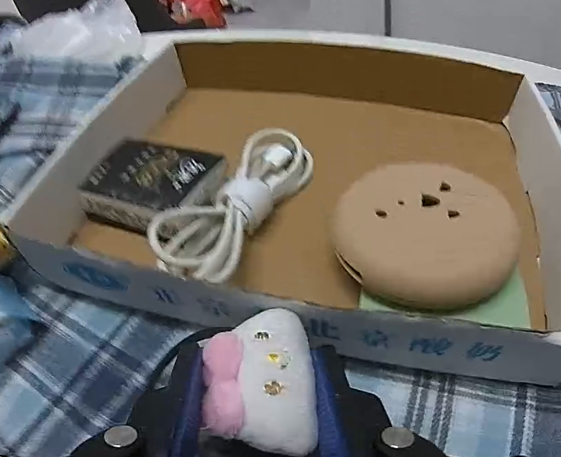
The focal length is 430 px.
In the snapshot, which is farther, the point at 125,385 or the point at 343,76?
the point at 343,76

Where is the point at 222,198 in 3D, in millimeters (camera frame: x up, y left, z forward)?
(14, 26, 192)

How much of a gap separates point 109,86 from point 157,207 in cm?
15.0

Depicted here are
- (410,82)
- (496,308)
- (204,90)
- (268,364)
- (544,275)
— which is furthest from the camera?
(204,90)

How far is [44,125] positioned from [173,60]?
0.101 m

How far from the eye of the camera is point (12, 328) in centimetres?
15.4

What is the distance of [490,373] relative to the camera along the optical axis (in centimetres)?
13.7

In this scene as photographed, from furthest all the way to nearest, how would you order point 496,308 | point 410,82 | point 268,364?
point 410,82 → point 496,308 → point 268,364

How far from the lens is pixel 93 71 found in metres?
0.285

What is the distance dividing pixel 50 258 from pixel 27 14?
999 mm

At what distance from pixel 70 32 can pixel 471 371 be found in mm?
400

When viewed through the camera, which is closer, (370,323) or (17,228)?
(370,323)

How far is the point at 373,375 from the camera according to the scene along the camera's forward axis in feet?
0.492

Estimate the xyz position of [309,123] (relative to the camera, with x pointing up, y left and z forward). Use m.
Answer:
(0.064, -0.018, 0.255)

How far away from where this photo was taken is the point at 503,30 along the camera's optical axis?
1.072m

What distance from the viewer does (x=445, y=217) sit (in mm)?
167

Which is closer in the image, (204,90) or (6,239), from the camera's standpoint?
(6,239)

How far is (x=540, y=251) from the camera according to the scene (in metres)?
0.179

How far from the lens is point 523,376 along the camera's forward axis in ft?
0.436

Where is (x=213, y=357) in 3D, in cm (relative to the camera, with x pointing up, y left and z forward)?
(-3.6, 1.8, 11.4)

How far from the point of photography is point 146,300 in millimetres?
160

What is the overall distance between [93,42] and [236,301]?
1.046 feet

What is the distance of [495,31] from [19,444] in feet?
4.622
